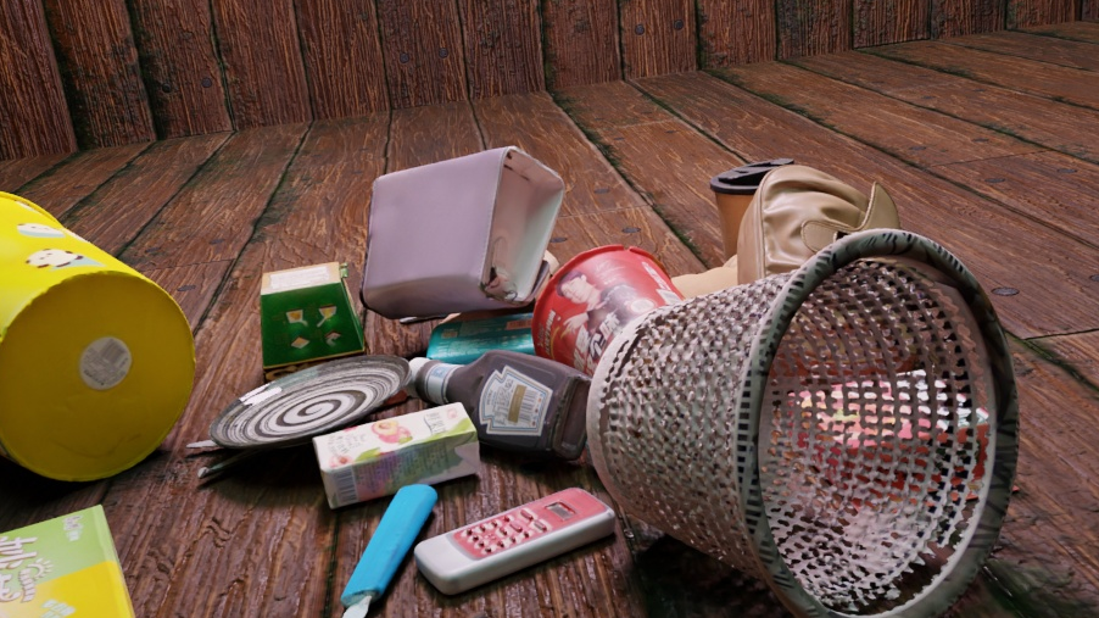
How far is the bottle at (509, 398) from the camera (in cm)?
92.0
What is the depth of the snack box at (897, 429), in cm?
79.9
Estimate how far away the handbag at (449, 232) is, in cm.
107.3
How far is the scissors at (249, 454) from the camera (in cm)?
97.6
